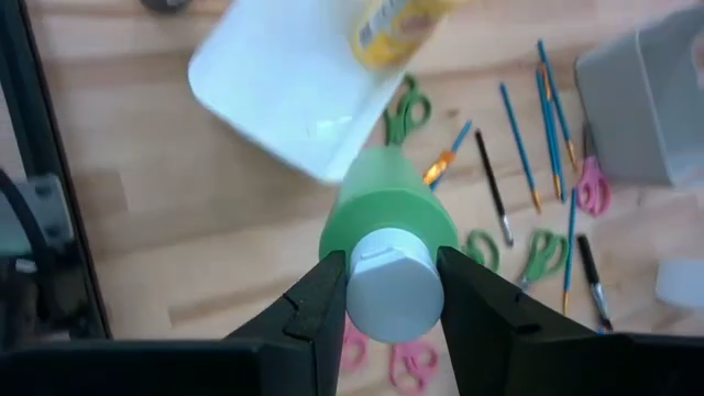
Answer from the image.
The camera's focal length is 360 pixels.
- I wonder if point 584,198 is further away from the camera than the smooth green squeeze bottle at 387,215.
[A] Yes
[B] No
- [A] Yes
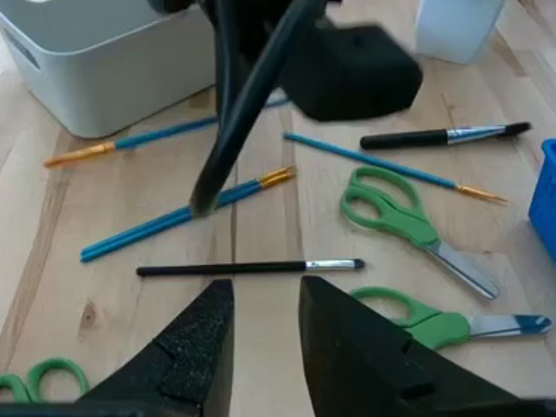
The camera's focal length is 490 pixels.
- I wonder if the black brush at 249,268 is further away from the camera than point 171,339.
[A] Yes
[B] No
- [A] Yes
